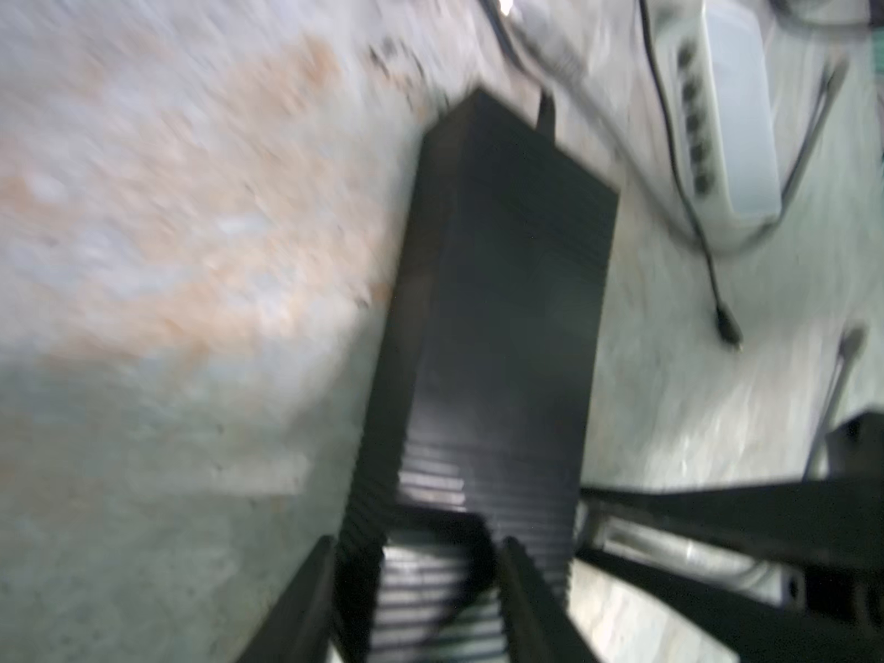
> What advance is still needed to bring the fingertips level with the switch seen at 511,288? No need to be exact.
roughly 4 cm
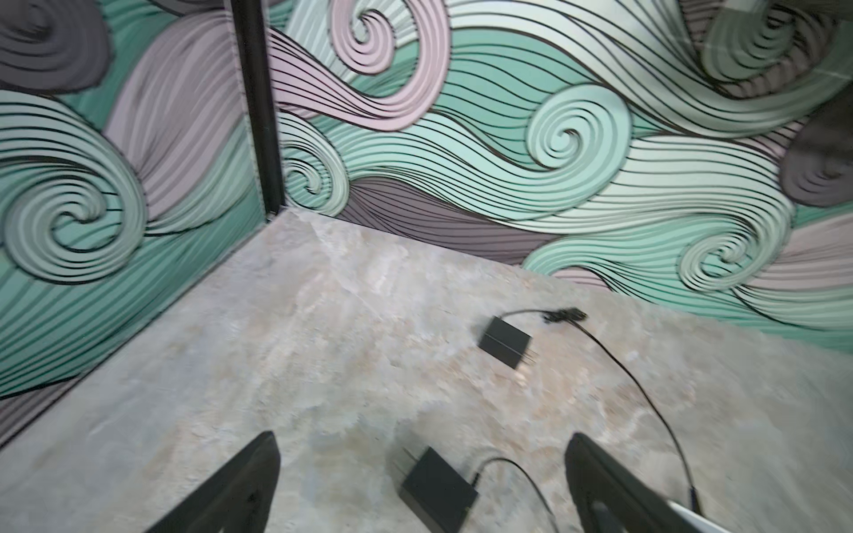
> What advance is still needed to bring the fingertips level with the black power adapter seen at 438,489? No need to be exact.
roughly 7 cm
